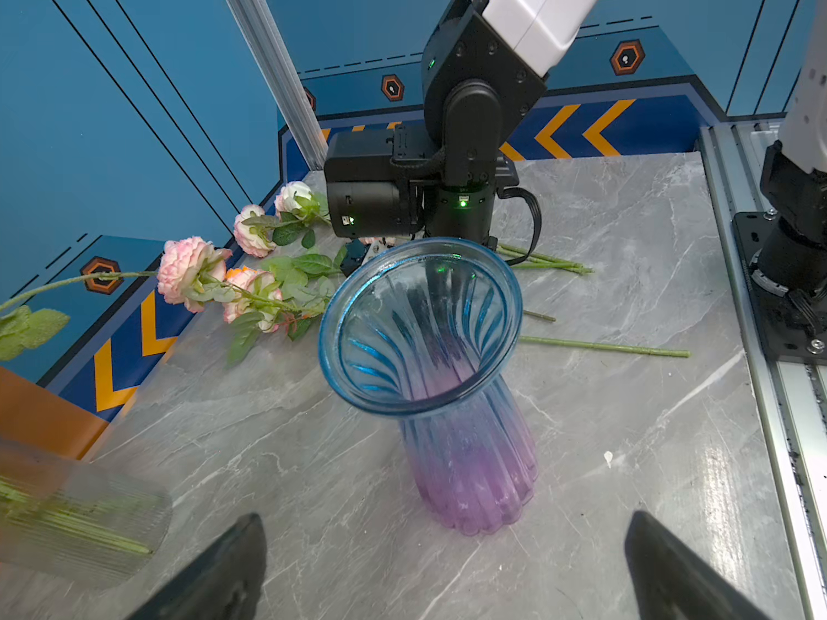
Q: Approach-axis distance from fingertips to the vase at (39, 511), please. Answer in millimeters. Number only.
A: 145
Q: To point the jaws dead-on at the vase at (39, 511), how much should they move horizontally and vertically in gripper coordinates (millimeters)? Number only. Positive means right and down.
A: [-326, 174]
